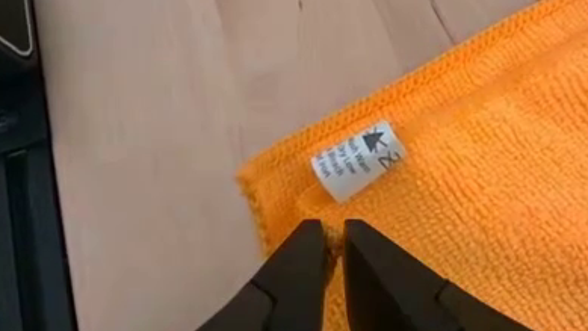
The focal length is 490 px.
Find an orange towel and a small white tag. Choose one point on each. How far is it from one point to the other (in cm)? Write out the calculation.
Orange towel: at (579, 194), depth: about 11.8 cm
Small white tag: at (362, 157), depth: about 11.8 cm
Gap in the image plane: about 5.4 cm
Depth gap = 11.8 - 11.8 = 0.0 cm
Straight-line distance = sqrt(gap in the image plane^2 + depth gap^2) = sqrt(5.4^2 + 0.0^2) = 5.4 cm
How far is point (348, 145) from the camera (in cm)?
12.0
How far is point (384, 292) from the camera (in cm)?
7.6
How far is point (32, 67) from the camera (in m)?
0.137
